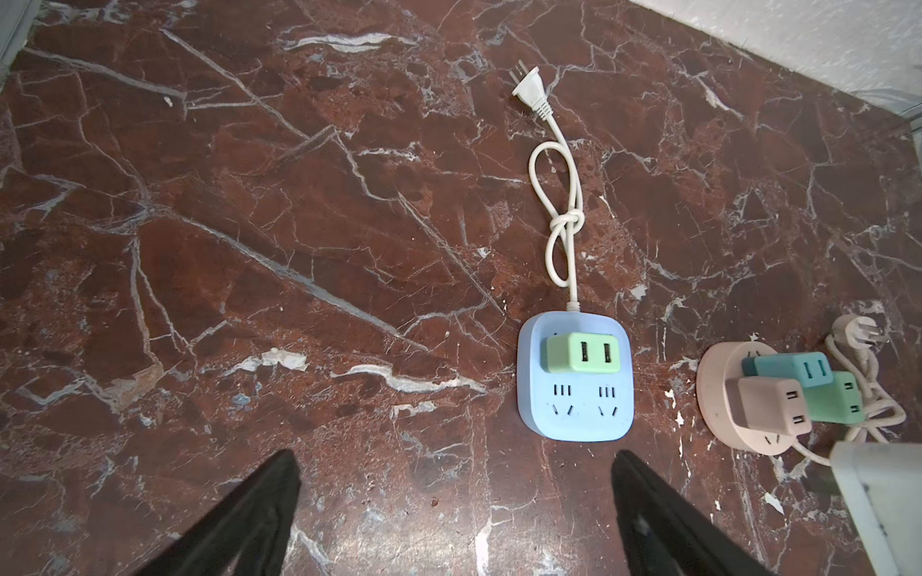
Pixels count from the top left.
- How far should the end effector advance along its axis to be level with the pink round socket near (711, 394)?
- roughly 0.175 metres
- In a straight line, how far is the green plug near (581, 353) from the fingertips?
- roughly 0.159 metres
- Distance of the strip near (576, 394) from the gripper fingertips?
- roughly 0.201 metres
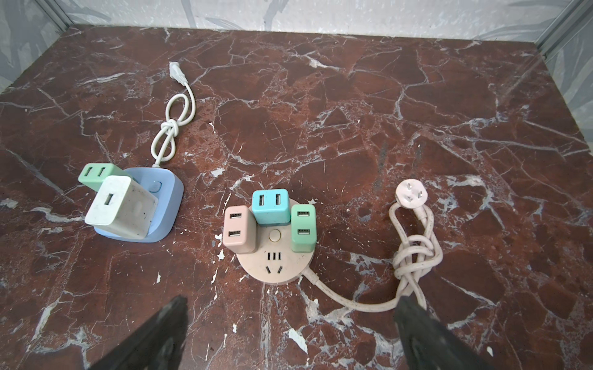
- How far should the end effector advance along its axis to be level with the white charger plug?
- roughly 0.133 metres
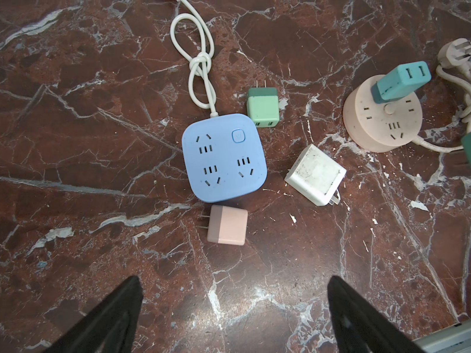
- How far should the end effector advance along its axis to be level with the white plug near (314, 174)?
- roughly 0.163 metres
